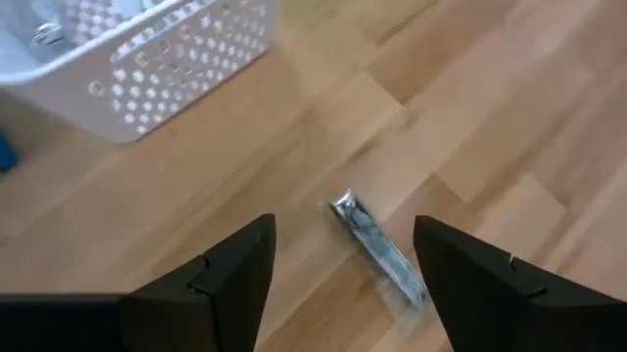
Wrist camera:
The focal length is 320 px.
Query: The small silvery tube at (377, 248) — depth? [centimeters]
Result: 17.9
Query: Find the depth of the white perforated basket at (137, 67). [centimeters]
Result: 13.8
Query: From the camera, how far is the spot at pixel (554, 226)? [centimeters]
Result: 20.5
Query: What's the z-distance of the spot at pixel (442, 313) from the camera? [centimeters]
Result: 8.7
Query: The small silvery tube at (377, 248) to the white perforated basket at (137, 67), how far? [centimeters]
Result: 14.9
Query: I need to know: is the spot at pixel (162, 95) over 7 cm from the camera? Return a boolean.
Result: True
